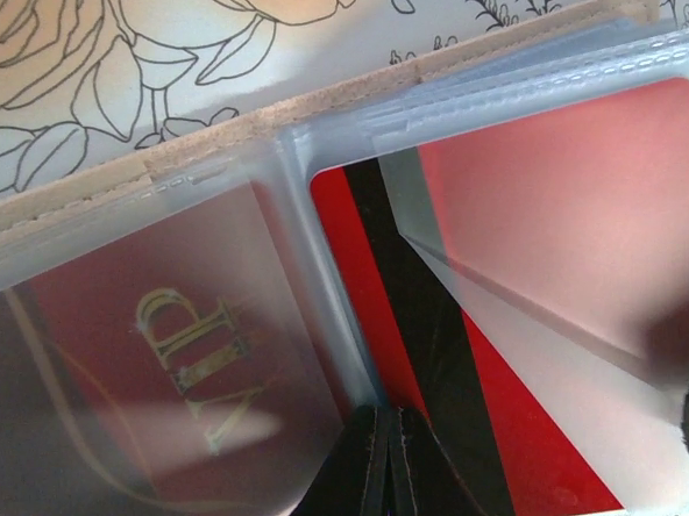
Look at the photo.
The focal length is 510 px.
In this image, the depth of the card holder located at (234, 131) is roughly seven centimetres.
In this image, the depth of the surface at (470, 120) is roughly seven centimetres.
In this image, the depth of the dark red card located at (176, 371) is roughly eight centimetres.
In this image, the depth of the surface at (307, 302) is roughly eight centimetres.
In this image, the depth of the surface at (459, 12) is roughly eight centimetres.
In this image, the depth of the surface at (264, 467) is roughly nine centimetres.
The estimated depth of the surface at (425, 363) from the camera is nine centimetres.
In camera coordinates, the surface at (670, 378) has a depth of eight centimetres.
